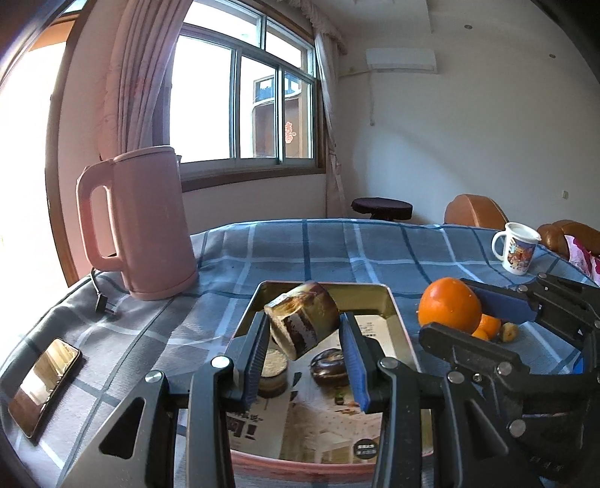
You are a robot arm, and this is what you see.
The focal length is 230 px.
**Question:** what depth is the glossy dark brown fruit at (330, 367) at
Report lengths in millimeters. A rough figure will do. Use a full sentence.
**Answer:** The camera is separated from the glossy dark brown fruit at (330, 367) by 170 mm.

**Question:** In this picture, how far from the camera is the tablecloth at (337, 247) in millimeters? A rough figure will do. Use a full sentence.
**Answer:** The distance from the camera to the tablecloth at (337, 247) is 424 mm.

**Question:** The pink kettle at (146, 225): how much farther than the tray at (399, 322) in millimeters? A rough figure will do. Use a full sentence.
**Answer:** The depth gap between the tray at (399, 322) and the farther pink kettle at (146, 225) is 81 mm.

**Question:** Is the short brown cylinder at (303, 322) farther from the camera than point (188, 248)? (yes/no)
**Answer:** no

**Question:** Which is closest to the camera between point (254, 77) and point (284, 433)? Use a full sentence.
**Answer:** Of point (254, 77) and point (284, 433), the camera is closer to point (284, 433).

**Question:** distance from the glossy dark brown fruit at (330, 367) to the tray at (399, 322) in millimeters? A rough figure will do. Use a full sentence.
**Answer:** A string stretched from the glossy dark brown fruit at (330, 367) to the tray at (399, 322) would measure 78 mm.

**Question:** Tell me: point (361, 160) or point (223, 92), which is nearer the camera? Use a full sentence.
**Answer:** Of point (361, 160) and point (223, 92), the one in front from the camera's view is point (223, 92).

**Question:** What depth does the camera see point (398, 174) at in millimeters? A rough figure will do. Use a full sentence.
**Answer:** The camera is separated from point (398, 174) by 2303 mm.

